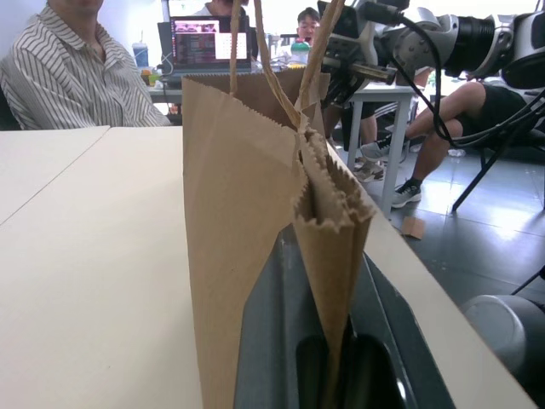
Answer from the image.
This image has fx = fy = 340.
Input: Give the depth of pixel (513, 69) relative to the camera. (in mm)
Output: ~347 mm.
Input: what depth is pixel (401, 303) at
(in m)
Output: ~0.068 m.
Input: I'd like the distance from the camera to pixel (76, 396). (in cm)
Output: ~18.8 cm.
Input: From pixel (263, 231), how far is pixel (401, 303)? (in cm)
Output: ~4.4 cm.
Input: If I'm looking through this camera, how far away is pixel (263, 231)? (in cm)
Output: ~9.9 cm.
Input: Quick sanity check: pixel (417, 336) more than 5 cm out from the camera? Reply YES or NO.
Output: YES.
